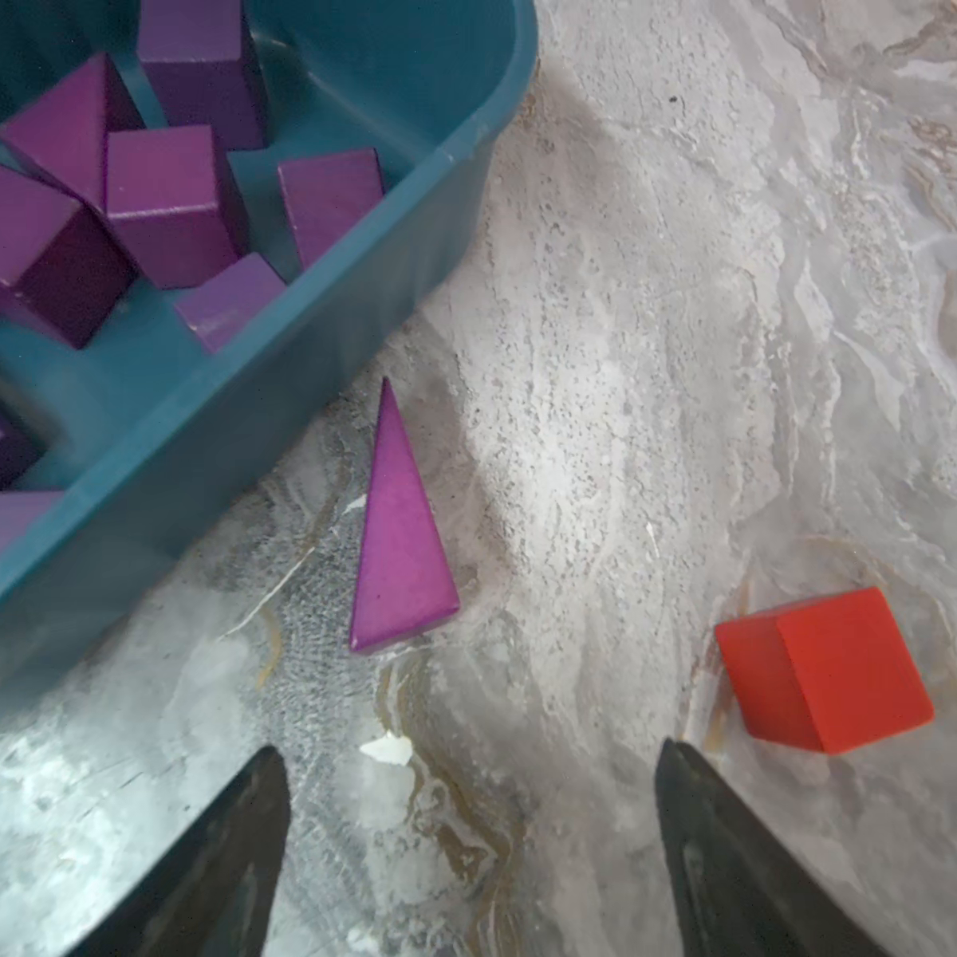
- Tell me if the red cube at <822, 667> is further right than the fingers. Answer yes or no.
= yes
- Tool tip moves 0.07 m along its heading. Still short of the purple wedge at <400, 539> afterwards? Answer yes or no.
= no
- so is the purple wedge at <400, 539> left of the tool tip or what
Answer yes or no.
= yes
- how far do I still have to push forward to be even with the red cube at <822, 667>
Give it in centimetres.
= 3.0
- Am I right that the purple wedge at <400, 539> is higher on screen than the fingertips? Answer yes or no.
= yes
